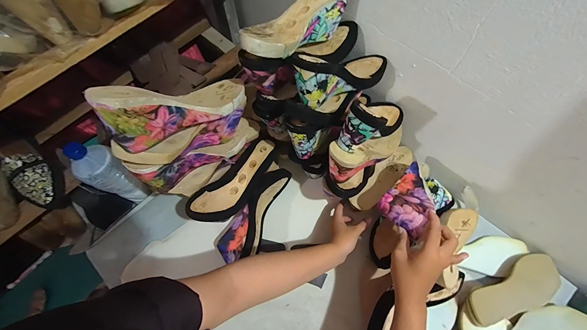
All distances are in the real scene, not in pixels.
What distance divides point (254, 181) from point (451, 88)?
0.415 metres

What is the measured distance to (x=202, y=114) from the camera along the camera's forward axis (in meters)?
0.414

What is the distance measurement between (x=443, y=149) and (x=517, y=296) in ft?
1.036

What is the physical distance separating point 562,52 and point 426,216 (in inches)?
10.64

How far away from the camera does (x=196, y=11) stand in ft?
2.541

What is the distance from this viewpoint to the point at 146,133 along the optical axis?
34.8 cm

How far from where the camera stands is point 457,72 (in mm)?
425

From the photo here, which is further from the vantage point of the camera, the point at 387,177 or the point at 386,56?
the point at 387,177

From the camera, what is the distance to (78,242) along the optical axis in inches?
27.00

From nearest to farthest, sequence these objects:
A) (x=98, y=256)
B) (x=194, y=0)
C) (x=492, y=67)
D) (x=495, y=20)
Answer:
(x=495, y=20), (x=492, y=67), (x=98, y=256), (x=194, y=0)

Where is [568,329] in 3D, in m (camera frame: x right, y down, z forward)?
(0.496, 0.298, 0.461)

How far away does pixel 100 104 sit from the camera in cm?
29.1

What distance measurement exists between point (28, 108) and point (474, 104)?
3.214ft

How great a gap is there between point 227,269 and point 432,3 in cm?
49.6

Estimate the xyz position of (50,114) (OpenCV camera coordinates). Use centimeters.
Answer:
(-60.2, -12.4, 63.3)

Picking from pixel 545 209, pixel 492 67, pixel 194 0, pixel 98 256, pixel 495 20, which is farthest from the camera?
pixel 194 0

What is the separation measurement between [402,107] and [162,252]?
0.613m

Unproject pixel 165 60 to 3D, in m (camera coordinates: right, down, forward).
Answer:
(-0.331, -0.269, 0.660)

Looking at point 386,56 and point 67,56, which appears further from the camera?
point 386,56

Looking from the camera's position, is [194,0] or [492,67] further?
[194,0]

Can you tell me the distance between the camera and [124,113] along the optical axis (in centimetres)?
30.5

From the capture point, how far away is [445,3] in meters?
0.371

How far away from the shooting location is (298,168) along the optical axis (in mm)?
650
